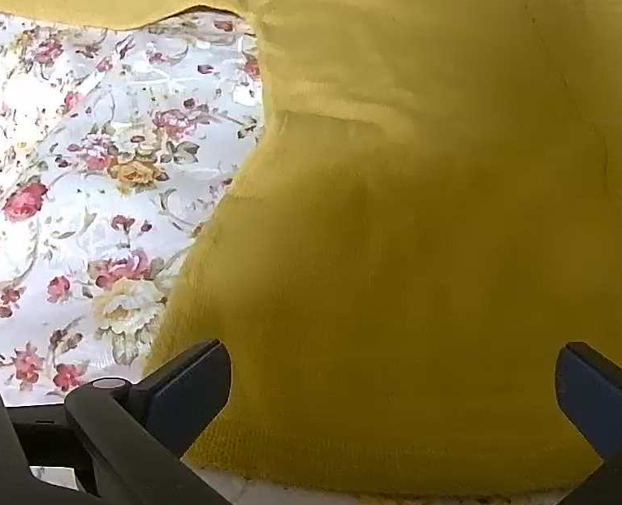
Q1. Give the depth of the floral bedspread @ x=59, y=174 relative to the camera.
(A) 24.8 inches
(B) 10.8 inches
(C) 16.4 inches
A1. B

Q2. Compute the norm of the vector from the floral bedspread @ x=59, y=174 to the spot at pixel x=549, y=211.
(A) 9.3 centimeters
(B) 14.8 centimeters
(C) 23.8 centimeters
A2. C

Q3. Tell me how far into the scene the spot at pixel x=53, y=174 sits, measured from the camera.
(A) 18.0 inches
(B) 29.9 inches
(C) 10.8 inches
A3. C

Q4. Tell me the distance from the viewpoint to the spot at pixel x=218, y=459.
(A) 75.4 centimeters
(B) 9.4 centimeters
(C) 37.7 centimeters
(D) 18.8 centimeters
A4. D

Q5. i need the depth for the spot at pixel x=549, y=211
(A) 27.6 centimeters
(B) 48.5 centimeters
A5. A

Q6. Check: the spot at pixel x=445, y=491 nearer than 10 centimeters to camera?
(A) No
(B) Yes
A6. A

